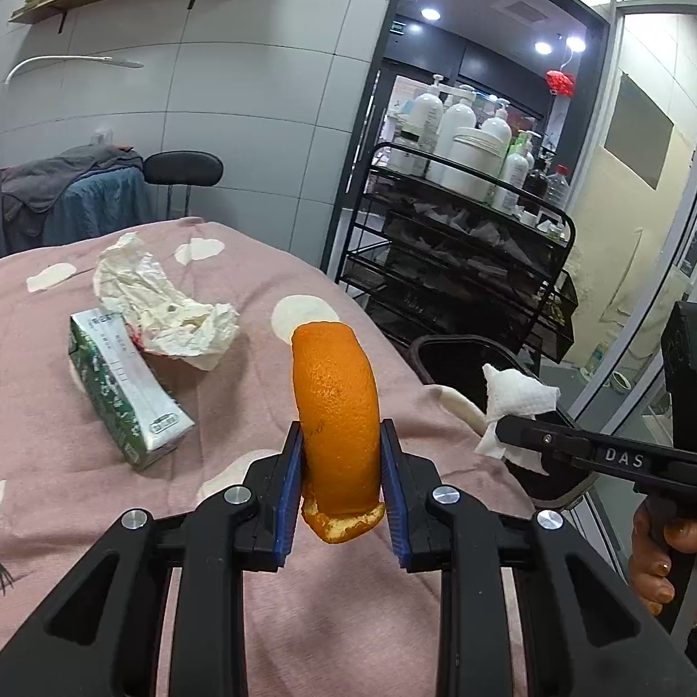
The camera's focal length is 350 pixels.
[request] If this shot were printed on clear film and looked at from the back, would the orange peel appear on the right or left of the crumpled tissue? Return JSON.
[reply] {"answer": "left"}
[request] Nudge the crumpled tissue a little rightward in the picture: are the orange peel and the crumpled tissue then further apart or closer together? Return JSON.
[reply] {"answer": "closer together"}
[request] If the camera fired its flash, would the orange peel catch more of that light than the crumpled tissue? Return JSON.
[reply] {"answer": "yes"}
